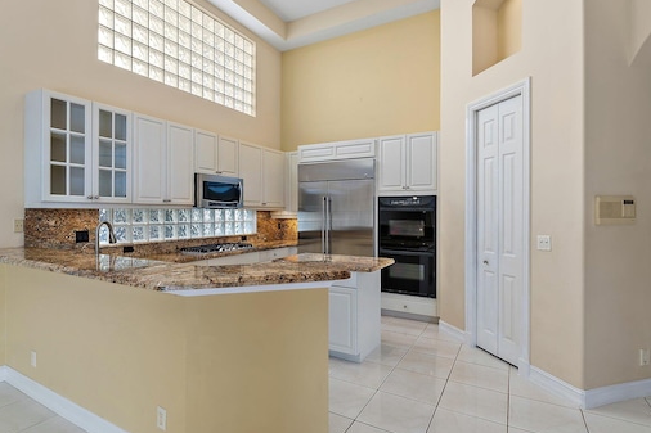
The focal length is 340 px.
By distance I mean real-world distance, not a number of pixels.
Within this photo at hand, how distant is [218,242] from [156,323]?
3101 millimetres

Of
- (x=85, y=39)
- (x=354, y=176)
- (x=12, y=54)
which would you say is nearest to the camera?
(x=12, y=54)

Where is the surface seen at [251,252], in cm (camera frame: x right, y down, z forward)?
(-95, 46, 440)

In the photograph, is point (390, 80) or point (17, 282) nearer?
point (17, 282)

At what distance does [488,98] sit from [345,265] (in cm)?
218

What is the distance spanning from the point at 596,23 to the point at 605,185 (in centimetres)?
114

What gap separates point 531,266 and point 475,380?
103 centimetres

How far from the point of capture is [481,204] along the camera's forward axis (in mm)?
3481

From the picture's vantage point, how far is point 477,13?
141 inches

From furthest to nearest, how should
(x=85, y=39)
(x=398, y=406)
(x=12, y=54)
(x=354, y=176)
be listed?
1. (x=354, y=176)
2. (x=85, y=39)
3. (x=12, y=54)
4. (x=398, y=406)

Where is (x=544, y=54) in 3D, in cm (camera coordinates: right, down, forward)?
(171, -126, 268)

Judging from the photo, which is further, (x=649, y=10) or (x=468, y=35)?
(x=468, y=35)

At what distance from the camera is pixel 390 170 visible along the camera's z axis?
4478mm

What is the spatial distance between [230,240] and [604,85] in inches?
172

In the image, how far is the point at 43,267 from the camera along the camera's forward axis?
6.40ft

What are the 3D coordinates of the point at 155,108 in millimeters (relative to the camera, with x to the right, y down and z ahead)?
(-1970, -1249, 3966)

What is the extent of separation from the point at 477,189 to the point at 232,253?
284 centimetres

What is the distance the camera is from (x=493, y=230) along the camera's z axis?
130 inches

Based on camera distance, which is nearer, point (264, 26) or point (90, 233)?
point (90, 233)

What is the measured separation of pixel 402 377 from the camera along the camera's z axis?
280 cm

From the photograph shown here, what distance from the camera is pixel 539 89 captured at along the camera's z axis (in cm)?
272

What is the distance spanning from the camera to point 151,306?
175 centimetres

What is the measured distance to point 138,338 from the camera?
1805 mm
